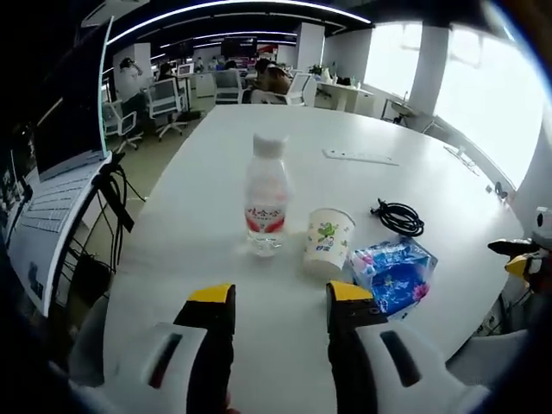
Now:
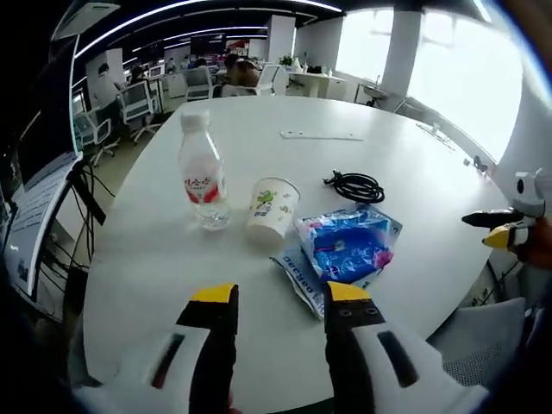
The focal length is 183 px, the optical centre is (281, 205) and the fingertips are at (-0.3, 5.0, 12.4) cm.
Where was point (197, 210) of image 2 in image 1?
[251, 235]
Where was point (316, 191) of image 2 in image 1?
[364, 221]
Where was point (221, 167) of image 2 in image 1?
[291, 199]
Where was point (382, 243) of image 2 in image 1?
[421, 277]
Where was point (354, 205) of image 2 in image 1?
[397, 237]
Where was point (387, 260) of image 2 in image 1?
[424, 293]
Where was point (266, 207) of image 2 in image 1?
[329, 241]
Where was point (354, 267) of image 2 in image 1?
[398, 300]
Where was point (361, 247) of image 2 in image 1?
[404, 280]
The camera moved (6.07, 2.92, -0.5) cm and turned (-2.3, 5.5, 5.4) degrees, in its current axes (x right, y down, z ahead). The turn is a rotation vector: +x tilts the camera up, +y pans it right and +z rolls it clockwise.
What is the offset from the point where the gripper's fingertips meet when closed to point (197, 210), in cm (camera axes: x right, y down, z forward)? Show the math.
Match in image 1: (251, 235)
Lens distortion: too large to triangulate
Estimated depth ≈ 23.2 cm
Right of the camera ≈ -11.5 cm
Down from the camera ≈ 0.6 cm
From the fingertips = (right, down, depth) - fingertips = (-11.5, 0.6, 23.2) - (-0.3, 5.0, 12.4) = (-11.2, -4.4, 10.8) cm
Between the fingers? no
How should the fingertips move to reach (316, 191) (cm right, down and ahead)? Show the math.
Match in image 1: (364, 221)
Lens distortion: too large to triangulate
Estimated depth ≈ 35.0 cm
Right of the camera ≈ 6.9 cm
Down from the camera ≈ -2.7 cm
From the fingertips = (right, down, depth) - fingertips = (6.9, -2.7, 35.0) - (-0.3, 5.0, 12.4) = (7.2, -7.7, 22.6) cm
Between the fingers? no
